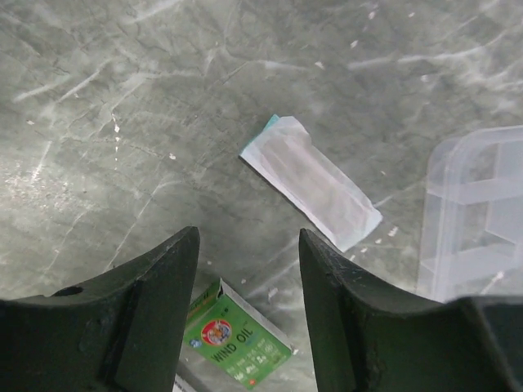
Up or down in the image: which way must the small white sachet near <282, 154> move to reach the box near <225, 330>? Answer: down
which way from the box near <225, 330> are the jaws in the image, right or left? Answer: right
